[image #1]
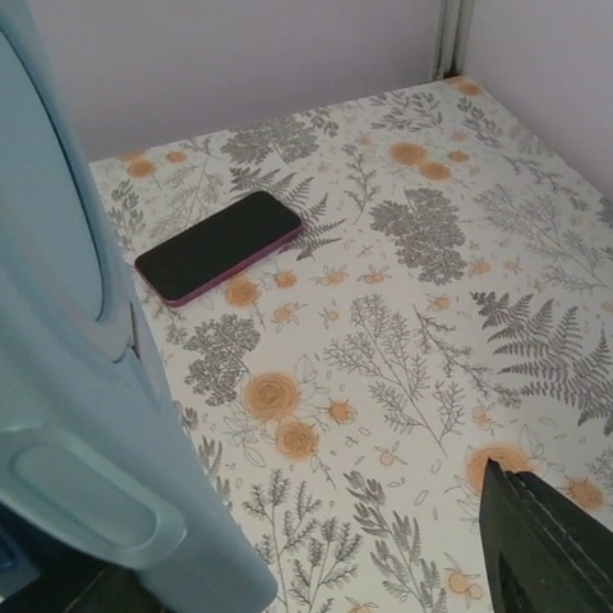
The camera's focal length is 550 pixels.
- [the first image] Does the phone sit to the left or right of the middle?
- left
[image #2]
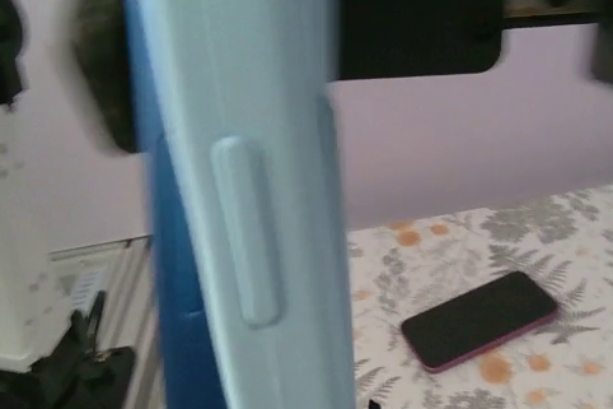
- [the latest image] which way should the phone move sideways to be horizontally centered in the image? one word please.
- left
